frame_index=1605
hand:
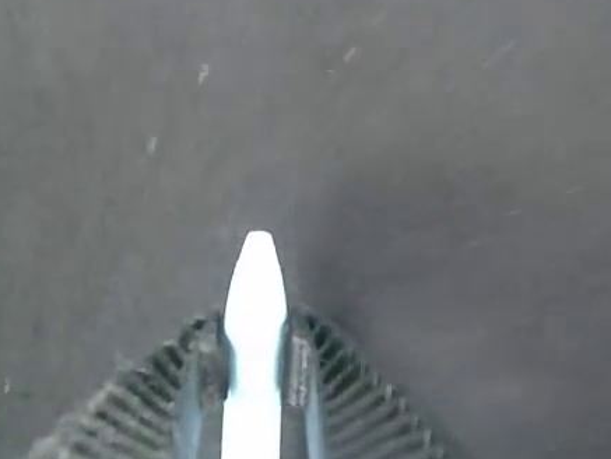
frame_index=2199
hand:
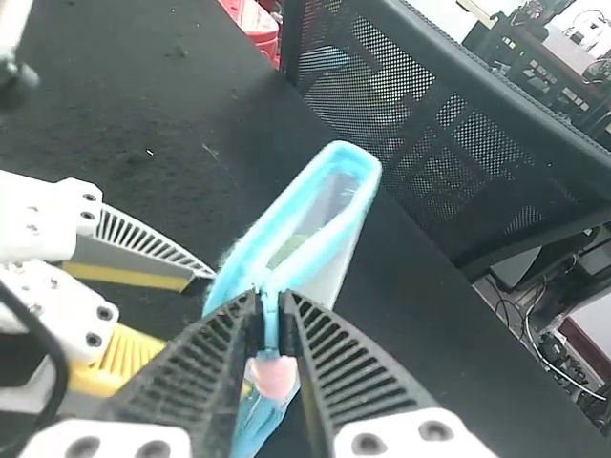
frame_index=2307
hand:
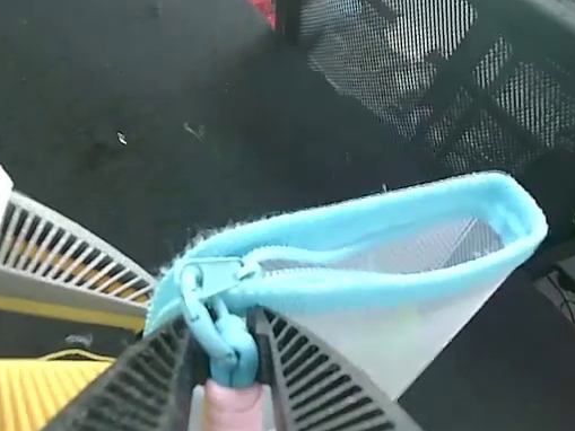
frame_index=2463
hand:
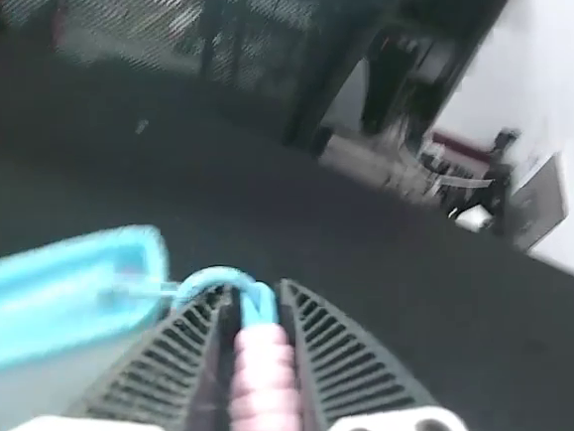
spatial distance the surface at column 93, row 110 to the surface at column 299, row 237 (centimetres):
23
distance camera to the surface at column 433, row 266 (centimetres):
40
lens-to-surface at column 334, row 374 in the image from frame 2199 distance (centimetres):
9
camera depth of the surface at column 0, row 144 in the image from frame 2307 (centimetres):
36
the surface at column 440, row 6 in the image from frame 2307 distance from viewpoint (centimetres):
44
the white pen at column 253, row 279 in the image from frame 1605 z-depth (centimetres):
12
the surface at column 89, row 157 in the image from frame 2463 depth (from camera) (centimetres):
40
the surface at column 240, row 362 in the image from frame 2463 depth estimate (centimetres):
11
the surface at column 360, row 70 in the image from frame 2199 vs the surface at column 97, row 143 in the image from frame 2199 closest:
surface at column 97, row 143 in the image from frame 2199
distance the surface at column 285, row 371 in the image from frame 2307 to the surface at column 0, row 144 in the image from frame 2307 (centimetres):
34
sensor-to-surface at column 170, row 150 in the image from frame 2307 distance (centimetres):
41
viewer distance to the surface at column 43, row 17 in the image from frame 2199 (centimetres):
48
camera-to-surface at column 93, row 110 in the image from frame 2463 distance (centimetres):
43
